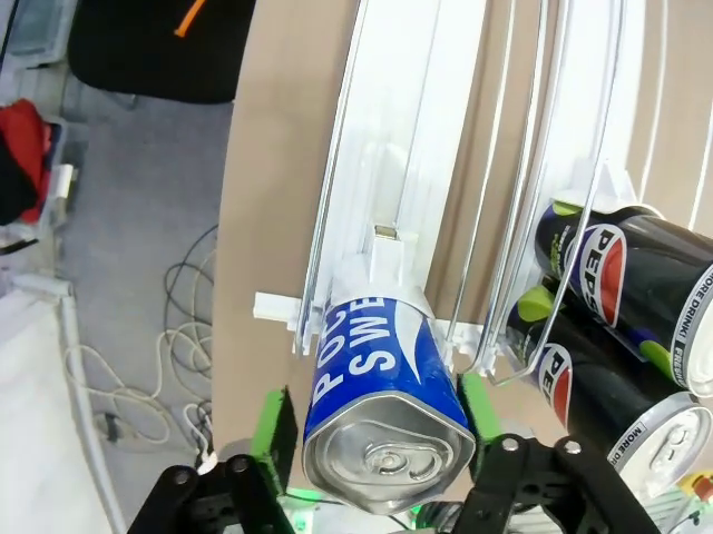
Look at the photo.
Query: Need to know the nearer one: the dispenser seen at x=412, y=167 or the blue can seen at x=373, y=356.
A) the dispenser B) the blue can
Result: B
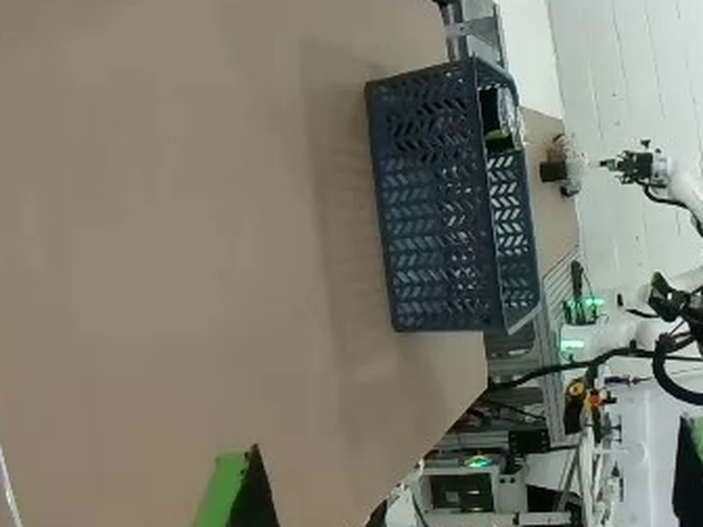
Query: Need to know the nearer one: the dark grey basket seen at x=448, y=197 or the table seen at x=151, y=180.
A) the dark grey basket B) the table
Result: B
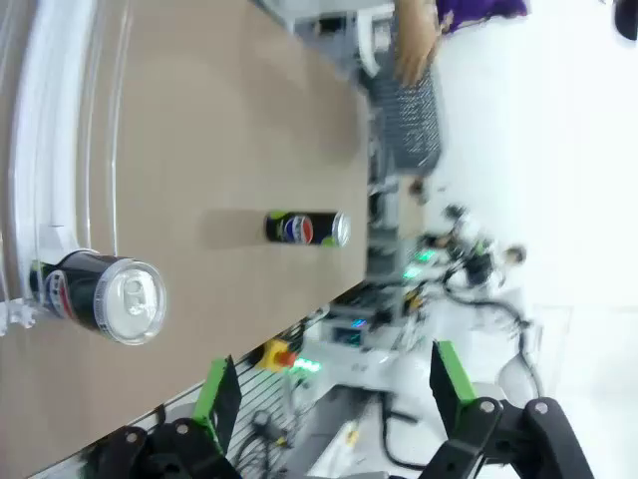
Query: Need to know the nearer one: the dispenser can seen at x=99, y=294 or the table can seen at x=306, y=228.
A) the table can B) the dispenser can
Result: B
